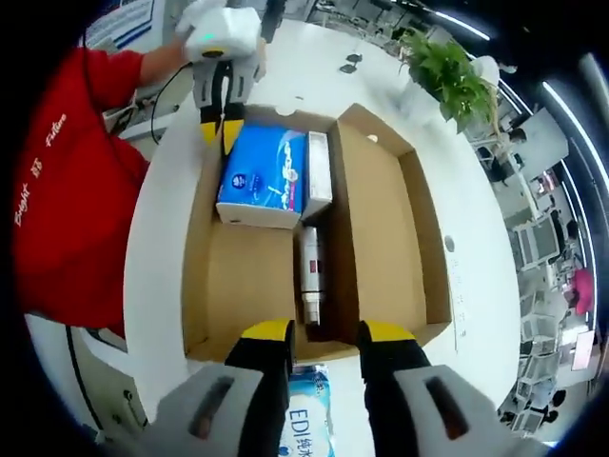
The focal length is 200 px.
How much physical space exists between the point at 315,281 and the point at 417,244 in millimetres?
169

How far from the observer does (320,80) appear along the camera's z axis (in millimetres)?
468

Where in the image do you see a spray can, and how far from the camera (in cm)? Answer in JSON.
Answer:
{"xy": [310, 266], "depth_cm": 23.5}

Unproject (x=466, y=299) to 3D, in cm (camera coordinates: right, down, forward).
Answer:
(34.8, 16.1, 36.5)

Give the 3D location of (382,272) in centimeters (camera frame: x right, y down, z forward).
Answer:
(6.7, 4.4, 20.9)

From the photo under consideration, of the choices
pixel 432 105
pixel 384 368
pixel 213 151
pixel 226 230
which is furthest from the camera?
pixel 432 105

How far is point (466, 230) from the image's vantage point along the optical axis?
0.454 meters

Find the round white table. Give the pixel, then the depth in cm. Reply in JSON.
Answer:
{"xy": [162, 219], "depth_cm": 21.6}

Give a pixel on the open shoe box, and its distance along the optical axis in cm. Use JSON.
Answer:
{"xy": [285, 276], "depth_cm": 24.9}

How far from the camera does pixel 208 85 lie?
0.162m

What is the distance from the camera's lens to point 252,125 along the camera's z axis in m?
0.247

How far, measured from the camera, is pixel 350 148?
250 mm

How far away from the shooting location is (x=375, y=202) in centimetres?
24.3

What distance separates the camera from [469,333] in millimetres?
336

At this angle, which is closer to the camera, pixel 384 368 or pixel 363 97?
pixel 384 368

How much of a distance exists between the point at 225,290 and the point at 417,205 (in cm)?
30.9

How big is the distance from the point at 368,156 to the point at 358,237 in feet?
0.460

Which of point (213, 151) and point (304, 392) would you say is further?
point (213, 151)

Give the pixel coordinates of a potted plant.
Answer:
[447,71]

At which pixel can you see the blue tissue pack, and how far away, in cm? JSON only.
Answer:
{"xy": [264, 176], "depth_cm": 22.3}

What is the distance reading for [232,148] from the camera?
228 millimetres

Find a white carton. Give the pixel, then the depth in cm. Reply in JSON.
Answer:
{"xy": [317, 173], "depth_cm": 24.4}

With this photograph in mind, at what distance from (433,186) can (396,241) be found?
1.031ft
